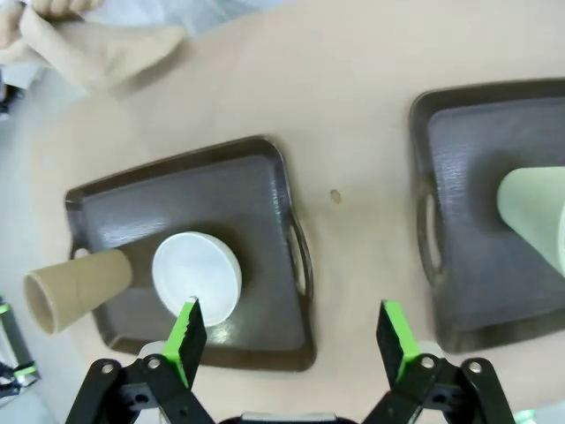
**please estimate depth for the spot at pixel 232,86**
about 359mm

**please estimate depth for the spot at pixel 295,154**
about 352mm

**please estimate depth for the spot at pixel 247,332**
about 409mm

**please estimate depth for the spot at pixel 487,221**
about 297mm

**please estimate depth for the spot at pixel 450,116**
about 291mm

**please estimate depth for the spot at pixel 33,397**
about 2485mm

